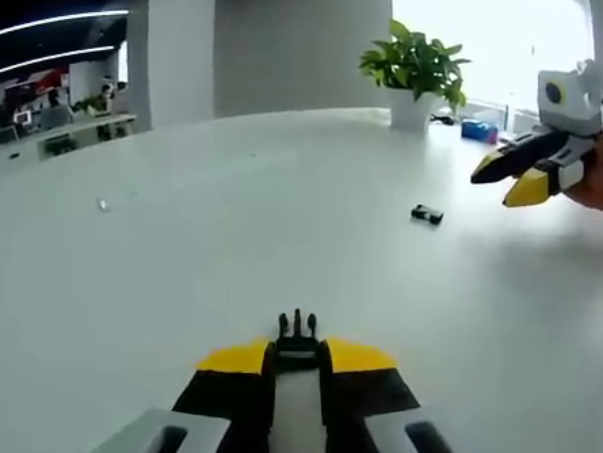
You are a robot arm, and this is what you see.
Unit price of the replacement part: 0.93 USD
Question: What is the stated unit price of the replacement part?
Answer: The stated unit price of the replacement part is 0.93 USD.

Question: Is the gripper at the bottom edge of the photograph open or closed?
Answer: Closed around a black pronged item

Question: If you stretched a string from the white table seen at 113,276 straight to the point at 348,212, how long would it be?
Answer: approx. 21.2 cm

Question: Depth-wise, how much farther is the potted plant seen at 418,68 than the white table seen at 113,276?
Answer: approx. 54.3 cm

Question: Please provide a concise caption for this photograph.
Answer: Two robotic grippers at a white office table

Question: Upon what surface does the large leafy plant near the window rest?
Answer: The plant stands in a white pot on the white table.

Question: Find the distance between the white pillar seen at 171,31 and the camera.
Answer: approx. 185.8 cm

